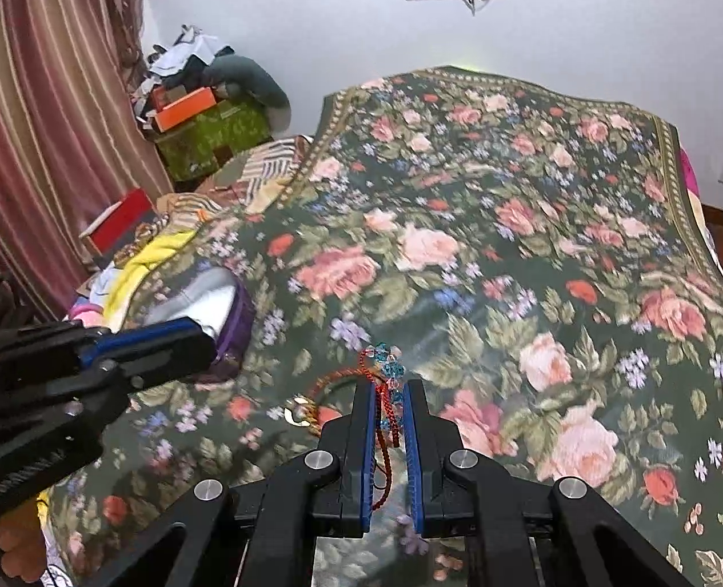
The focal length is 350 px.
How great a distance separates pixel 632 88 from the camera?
0.861 m

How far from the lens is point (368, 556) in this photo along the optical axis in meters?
0.146

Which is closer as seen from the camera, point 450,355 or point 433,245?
point 450,355

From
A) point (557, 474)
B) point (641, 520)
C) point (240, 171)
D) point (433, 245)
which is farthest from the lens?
point (240, 171)

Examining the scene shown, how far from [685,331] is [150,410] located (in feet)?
1.256

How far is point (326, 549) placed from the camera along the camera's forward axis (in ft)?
0.499

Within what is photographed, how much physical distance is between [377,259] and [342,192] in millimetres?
287

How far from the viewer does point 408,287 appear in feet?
0.794

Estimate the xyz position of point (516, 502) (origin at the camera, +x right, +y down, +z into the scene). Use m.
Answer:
(0.031, 0.042, 0.057)

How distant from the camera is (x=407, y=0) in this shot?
100.9 centimetres

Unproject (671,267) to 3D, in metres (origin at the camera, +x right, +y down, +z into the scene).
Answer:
(0.368, -0.035, 0.300)

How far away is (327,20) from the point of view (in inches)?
46.38

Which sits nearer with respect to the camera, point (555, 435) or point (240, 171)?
point (555, 435)

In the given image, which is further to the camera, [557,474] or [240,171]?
[240,171]

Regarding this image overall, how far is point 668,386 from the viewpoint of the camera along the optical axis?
0.417 ft

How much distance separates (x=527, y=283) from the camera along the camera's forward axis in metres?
0.218

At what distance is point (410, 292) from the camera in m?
0.236

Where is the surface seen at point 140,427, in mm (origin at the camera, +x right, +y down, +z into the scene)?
(-171, 100, 218)

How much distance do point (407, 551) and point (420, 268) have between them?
19.2cm

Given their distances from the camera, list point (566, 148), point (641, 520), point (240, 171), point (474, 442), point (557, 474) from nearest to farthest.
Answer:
point (641, 520), point (557, 474), point (474, 442), point (566, 148), point (240, 171)

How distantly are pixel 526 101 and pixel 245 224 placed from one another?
559 millimetres

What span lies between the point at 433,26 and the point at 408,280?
132.6cm

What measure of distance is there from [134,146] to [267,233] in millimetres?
1645
